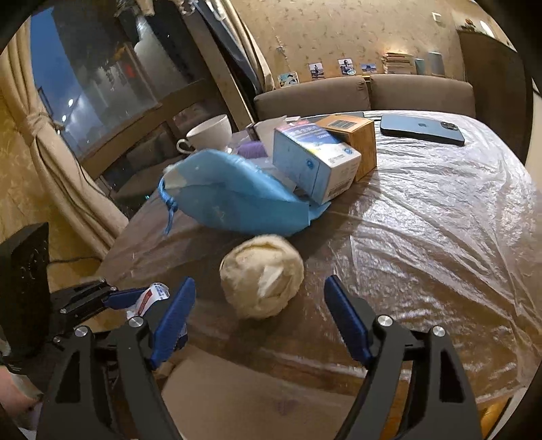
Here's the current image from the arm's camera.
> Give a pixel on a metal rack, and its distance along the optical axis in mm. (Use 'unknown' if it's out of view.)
unknown
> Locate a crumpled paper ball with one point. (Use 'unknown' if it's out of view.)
(x=262, y=276)
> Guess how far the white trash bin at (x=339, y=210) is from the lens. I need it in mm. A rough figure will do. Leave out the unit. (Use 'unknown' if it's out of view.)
unknown
